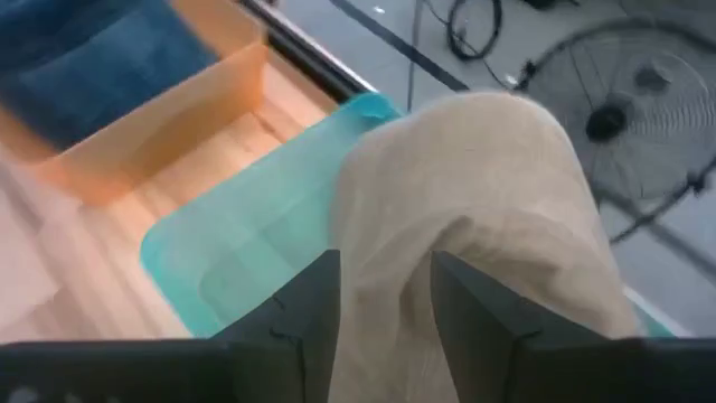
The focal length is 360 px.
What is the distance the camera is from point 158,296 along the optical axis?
242 millimetres

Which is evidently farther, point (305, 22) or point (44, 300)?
point (305, 22)

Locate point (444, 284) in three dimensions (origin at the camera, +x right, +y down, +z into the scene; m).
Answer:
(0.022, 0.020, 0.091)

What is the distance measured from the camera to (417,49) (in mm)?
1660

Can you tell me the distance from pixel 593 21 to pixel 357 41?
1284 millimetres

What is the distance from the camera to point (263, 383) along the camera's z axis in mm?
39

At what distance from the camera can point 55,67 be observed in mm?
243

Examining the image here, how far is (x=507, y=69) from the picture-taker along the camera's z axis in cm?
166.0

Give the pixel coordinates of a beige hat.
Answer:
[481,190]

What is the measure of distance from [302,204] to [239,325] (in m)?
0.222

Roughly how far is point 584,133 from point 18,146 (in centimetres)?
135.9

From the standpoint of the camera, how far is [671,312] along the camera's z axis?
121.4 centimetres

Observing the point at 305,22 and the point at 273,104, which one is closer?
the point at 273,104

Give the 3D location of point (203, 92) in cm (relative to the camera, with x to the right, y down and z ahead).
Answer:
(-11.2, -8.1, 26.2)

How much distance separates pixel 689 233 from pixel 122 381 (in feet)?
6.100

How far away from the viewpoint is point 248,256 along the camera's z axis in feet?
0.854

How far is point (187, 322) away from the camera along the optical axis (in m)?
0.232

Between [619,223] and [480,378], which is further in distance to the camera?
[619,223]
